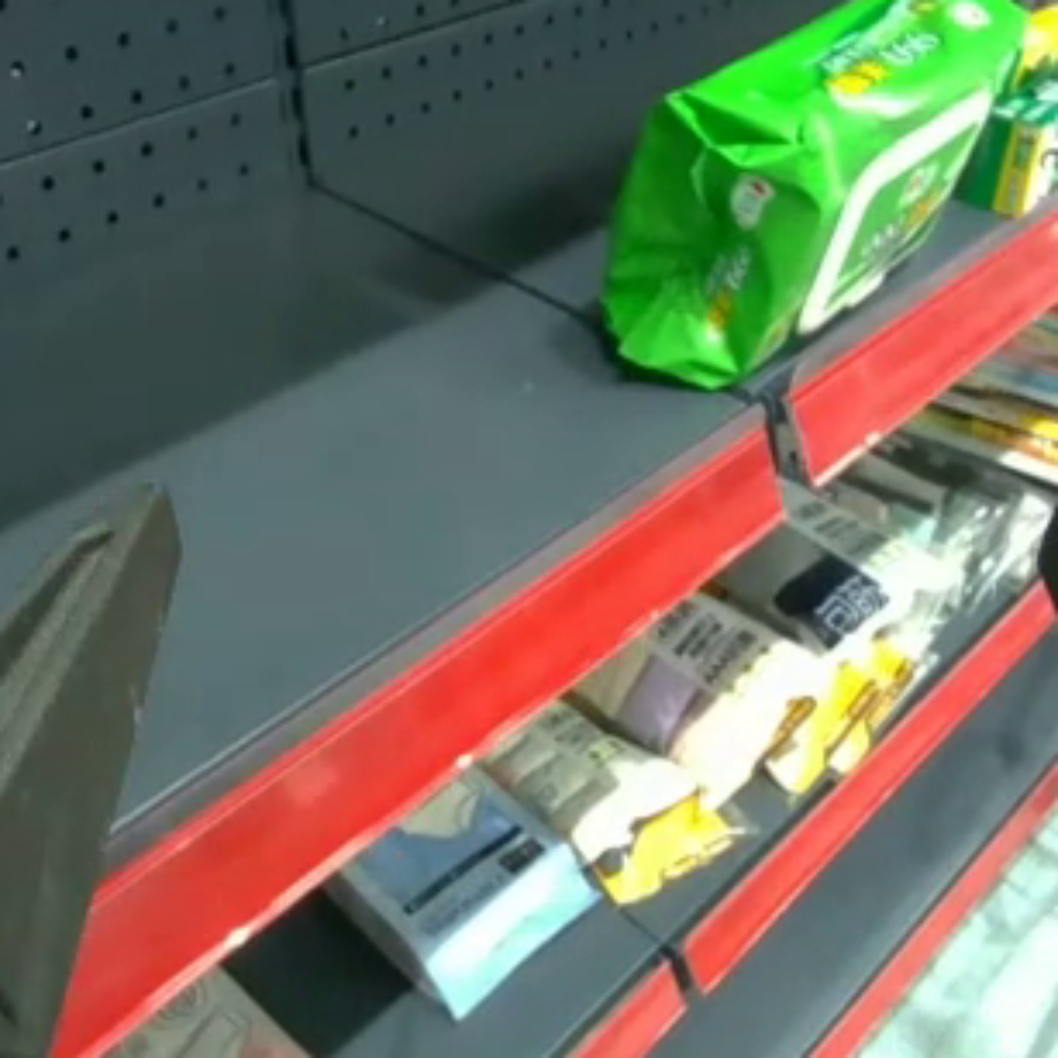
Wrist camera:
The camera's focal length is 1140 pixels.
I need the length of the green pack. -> 8.2 in
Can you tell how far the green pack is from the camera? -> 14.7 in
